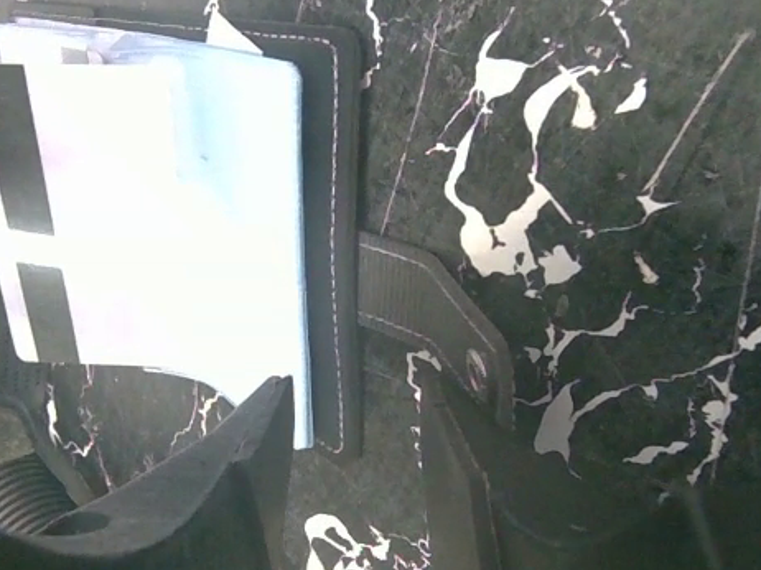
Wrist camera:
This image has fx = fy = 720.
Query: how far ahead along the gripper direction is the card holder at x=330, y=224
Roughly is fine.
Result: 3 cm
